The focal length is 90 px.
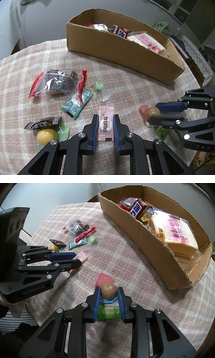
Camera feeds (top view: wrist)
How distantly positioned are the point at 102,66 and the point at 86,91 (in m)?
0.06

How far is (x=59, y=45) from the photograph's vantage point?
17.8cm

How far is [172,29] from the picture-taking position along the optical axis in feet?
2.40

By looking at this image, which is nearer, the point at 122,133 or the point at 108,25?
the point at 122,133

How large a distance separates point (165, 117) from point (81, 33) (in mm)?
182

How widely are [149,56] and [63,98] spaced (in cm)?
15.4

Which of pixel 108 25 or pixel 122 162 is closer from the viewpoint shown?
pixel 122 162

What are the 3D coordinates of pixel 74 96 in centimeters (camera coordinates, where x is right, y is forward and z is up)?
(-4.6, 12.6, -1.2)

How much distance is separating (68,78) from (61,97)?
0.102 ft

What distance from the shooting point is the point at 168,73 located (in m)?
0.16

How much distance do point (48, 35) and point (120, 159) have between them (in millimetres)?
717

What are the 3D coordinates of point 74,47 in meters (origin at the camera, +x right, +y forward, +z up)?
(-0.063, 0.163, 0.079)

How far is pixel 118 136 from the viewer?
0.08 meters

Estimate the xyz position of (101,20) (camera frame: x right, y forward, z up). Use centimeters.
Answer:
(-1.7, 24.1, 21.1)

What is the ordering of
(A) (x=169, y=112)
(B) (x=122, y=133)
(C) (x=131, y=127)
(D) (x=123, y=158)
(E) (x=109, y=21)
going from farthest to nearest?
(E) (x=109, y=21) > (A) (x=169, y=112) > (C) (x=131, y=127) > (D) (x=123, y=158) > (B) (x=122, y=133)

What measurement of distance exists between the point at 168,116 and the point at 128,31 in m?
0.17

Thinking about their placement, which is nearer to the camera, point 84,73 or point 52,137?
point 52,137

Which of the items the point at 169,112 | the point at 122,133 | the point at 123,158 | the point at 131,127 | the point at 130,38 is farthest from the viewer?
the point at 130,38

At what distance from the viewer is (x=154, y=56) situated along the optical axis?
5.54 inches

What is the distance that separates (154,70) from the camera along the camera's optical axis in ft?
0.56

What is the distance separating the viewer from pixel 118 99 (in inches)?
5.78

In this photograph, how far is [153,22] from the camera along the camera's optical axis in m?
0.64

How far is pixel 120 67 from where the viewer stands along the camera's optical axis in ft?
0.60
